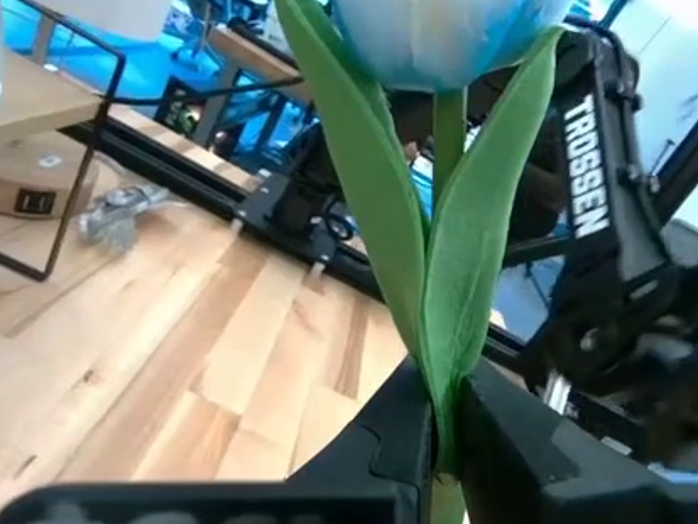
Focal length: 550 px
Question: Estimate how far from the lens point (360,107) is. I need it in centimetres. Roughly is fine.
Answer: 9 centimeters.

Question: What's the length of the vector from point (509,364) to the bloom located at (436,24), in centimetres? Roughly is fine.
Answer: 69 centimeters.

Question: In terms of distance from the camera, does the bloom located at (436,24) exceed point (509,364)? (Y/N)
Answer: N.

Question: Depth of point (680,372) from the viewer, in centimetres? Roughly is fine.
Answer: 23 centimeters.

Question: am i right that point (288,354) is further from camera than point (631,122)
(Y/N)
Answer: Y.

Question: Tell me how far it is between point (266,154) and point (360,107). I need it in centimetres. Roughly is fine.
Answer: 319 centimeters.

Question: Say the depth of point (161,470). I need it in centimetres. Roughly is fine.
Answer: 34 centimeters.

